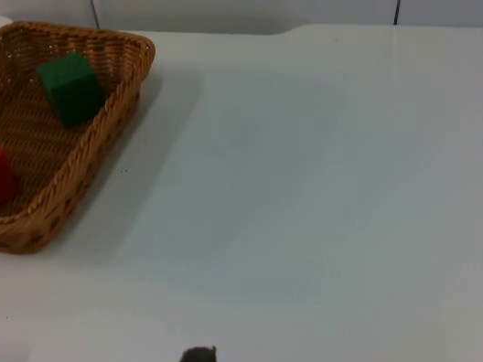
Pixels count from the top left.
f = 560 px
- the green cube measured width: 52mm
